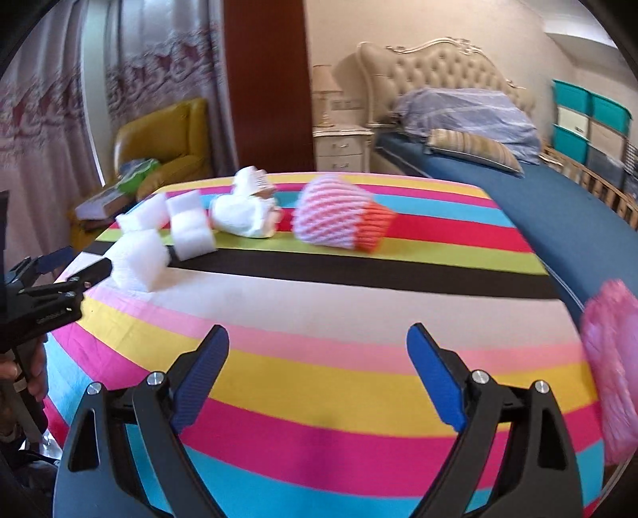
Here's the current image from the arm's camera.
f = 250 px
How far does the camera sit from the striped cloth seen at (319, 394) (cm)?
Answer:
14.7
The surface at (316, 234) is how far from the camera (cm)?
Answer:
24.4
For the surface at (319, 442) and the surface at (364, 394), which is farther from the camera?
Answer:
surface at (364, 394)
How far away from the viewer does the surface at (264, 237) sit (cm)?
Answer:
29.6
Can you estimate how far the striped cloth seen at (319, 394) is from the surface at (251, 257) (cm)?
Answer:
17.2
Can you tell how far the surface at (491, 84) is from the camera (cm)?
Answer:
138.6
